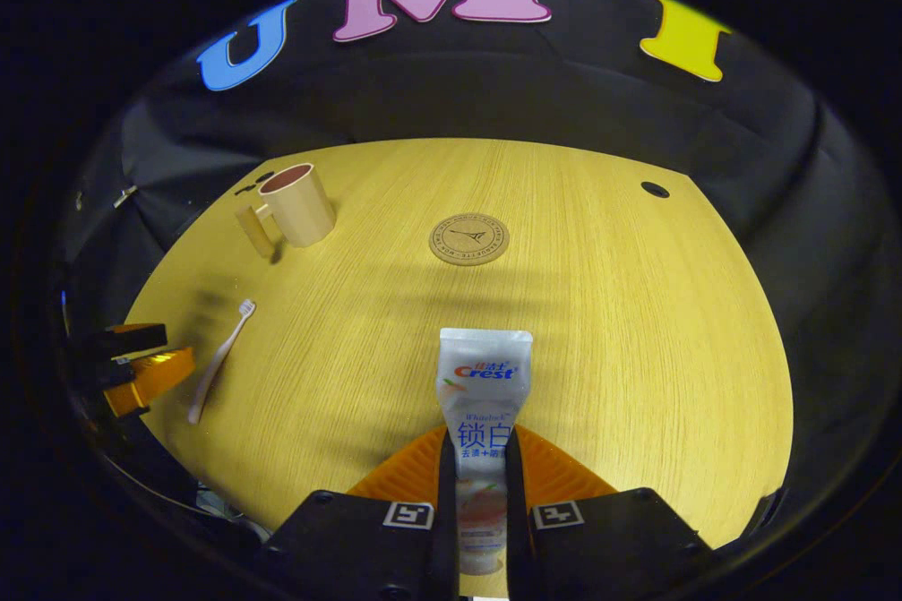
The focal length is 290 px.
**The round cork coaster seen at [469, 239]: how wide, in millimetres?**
approximately 92 millimetres

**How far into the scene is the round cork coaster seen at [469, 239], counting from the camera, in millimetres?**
approximately 325 millimetres

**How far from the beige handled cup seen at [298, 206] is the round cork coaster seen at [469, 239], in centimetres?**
approximately 21 centimetres

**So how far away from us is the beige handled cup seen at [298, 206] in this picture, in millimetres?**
approximately 283 millimetres

